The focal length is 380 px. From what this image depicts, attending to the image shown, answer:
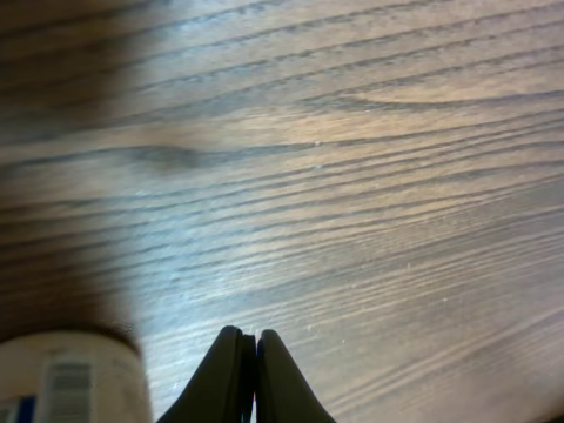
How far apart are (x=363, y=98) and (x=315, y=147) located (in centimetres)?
2.1

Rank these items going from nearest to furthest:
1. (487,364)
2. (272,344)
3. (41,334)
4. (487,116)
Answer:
(272,344), (41,334), (487,116), (487,364)

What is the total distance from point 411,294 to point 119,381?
0.138 m

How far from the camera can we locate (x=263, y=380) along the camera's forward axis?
0.067 meters

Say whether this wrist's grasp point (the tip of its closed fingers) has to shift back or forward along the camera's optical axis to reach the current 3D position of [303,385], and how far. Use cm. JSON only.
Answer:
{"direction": "back", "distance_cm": 2.9}

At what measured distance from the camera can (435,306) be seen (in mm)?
206

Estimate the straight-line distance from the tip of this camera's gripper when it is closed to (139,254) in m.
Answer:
0.050

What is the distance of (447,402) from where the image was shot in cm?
28.5

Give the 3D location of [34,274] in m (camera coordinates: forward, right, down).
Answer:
(0.110, -0.076, 0.019)

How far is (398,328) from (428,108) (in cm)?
11.9

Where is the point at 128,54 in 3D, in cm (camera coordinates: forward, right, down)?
(9.1, -3.8, -3.9)

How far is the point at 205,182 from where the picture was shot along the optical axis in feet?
0.385

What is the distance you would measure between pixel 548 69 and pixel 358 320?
0.418ft

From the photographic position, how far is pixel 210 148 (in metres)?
0.112

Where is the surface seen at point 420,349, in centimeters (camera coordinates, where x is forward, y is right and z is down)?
(22.6, 7.9, 8.0)

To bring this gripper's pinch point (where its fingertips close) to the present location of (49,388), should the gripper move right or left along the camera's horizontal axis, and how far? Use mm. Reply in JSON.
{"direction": "left", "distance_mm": 58}

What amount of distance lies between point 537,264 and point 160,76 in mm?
224

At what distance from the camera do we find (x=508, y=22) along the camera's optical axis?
5.11 inches

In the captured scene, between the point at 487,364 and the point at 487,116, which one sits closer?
the point at 487,116

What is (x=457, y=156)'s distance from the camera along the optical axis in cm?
15.3

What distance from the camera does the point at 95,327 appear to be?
5.11 inches

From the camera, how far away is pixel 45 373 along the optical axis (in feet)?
0.355

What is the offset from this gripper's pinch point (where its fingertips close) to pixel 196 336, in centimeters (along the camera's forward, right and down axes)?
(5.7, -2.6, 1.7)

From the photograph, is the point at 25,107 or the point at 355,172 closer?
the point at 25,107

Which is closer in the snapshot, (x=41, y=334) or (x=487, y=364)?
(x=41, y=334)

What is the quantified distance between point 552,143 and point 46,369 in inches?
8.30

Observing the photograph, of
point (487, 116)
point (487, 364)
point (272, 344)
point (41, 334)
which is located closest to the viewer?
point (272, 344)
